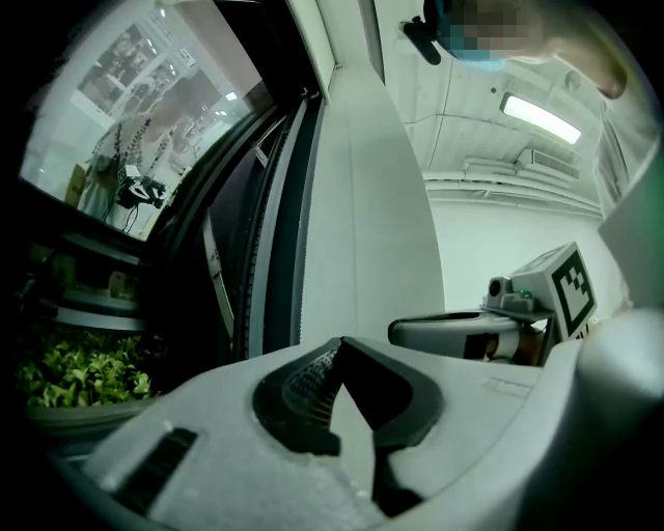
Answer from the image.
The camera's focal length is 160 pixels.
Which of the two, the spot at (201, 217) or the spot at (427, 201), is further from the camera?
a: the spot at (201, 217) b: the spot at (427, 201)
a
Seen from the camera, which is farther off, the spot at (437, 140) or the spot at (408, 247)?
a: the spot at (437, 140) b: the spot at (408, 247)
a
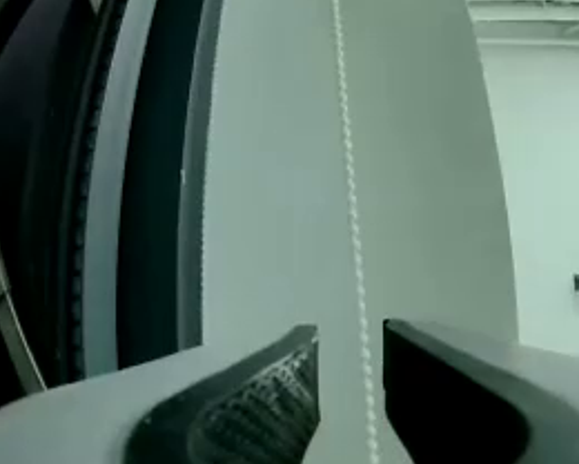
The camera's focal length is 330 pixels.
Which of the two, the spot at (275, 329) or the spot at (54, 3), is further from the camera?
a: the spot at (275, 329) b: the spot at (54, 3)
b
